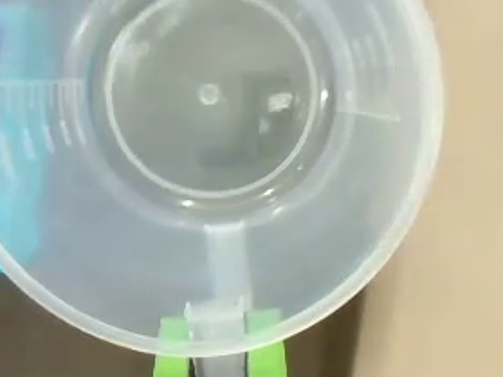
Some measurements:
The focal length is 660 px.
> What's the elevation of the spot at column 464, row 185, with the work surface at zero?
Its height is 0.0 inches.
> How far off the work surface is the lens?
The camera is at 17.6 inches.
